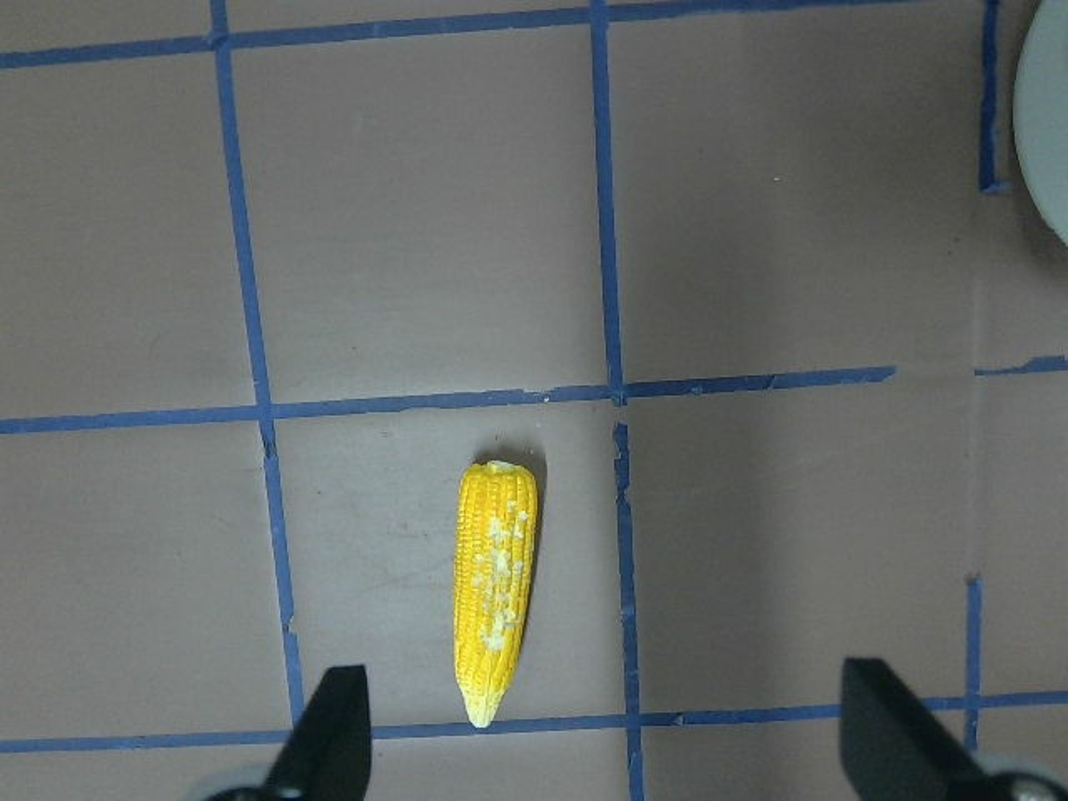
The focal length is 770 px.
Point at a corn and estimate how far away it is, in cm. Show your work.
Location: (498, 493)
Edges: (480, 727), (501, 462)
Apparent size = sqrt((501 - 480)**2 + (727 - 462)**2) = 266 px
Actual size ~ 17.8 cm
Distance = focal length * actual size / apparent size = 770 * 17.8 / 266 = 51.5 cm
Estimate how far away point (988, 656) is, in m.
0.54
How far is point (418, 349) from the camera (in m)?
0.51
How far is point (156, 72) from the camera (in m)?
0.48
